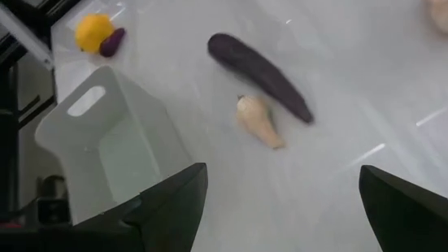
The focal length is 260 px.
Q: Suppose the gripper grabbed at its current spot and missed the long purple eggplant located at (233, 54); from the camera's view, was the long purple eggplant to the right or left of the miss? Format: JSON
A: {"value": "left"}
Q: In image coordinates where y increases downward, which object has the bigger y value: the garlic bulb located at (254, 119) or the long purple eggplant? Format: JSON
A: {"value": "the garlic bulb"}
